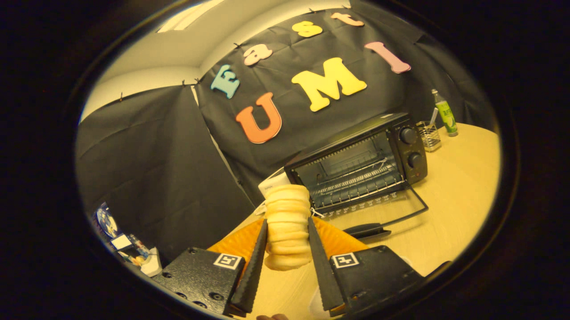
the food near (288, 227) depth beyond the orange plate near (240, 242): 3 cm
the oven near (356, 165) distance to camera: 48 cm
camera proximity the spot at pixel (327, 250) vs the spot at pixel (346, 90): the spot at pixel (327, 250)
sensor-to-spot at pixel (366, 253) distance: 6 cm
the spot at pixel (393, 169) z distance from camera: 31 cm
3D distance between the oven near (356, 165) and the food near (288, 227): 44 cm
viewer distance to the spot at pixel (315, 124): 74 cm
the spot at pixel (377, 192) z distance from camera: 30 cm
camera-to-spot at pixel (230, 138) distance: 97 cm
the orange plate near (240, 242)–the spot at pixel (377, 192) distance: 33 cm
